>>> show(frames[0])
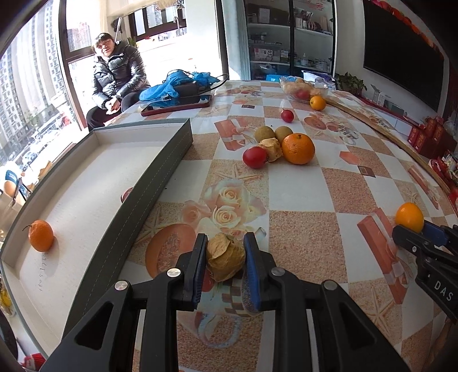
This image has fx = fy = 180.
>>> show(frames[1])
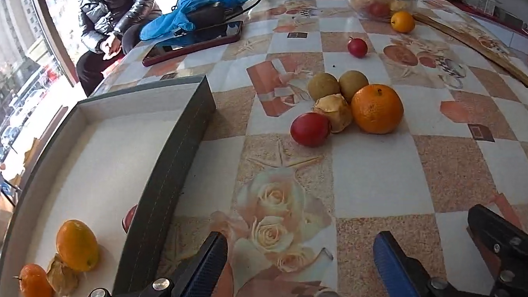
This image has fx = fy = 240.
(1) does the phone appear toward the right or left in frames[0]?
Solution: left
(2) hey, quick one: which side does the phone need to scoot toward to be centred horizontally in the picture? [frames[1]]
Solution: right
